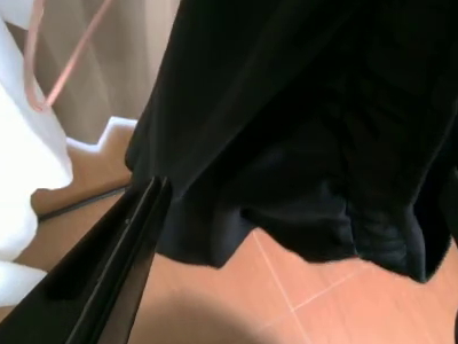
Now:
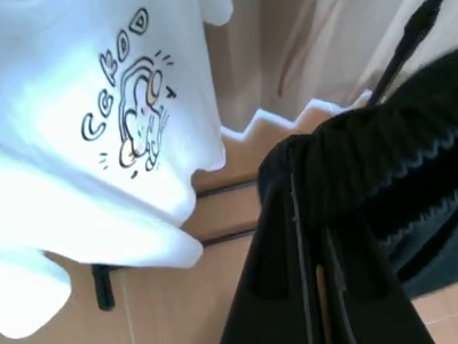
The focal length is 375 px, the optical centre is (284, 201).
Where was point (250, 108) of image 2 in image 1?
[99, 117]
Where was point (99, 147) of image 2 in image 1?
out of view
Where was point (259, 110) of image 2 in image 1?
[112, 118]
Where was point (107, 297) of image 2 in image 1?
out of view
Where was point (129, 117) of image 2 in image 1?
out of view
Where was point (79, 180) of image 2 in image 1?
out of view
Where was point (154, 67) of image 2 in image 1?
out of view
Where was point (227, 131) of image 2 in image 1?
[76, 143]
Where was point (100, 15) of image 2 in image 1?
out of view
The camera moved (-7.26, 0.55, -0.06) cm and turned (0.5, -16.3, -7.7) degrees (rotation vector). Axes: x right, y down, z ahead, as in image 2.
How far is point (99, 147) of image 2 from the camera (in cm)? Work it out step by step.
Match in image 1: out of view, so can't triangulate
Depth ≈ 44.5 cm
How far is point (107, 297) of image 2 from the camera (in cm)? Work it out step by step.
Match in image 1: out of view, so can't triangulate
Depth ≈ 111.6 cm
